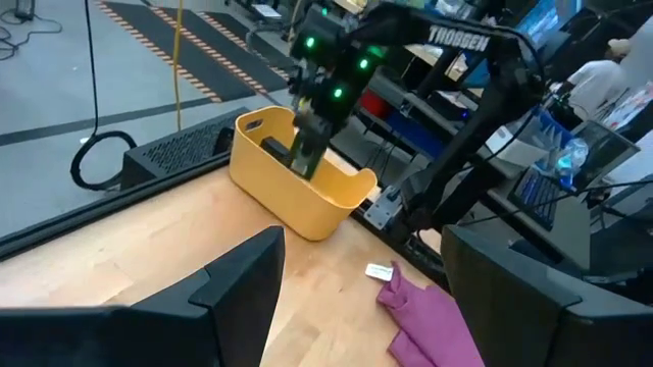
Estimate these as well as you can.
Relative to the camera, the point at <476, 70> sits at a depth of 117.1 cm.
The range from the camera to the point at <284, 225> is 64.0 cm.
The point at <53, 129> is at a depth of 162.8 cm.
Ranking the point at <233, 96> and the point at <129, 193> by depth, the farther comes out as the point at <233, 96>.
In the real scene, the point at <284, 225> and the point at <563, 237> are separated by 95.9 cm, point to point.
Straight-line distance, the point at <397, 83> to the point at <476, 70>: 136.6 cm.
The 3D distance between the point at <53, 129> and the point at <233, 96> comes to 129.4 cm.
Relative to the camera, the point at <397, 83> sits at a depth of 248.6 cm.
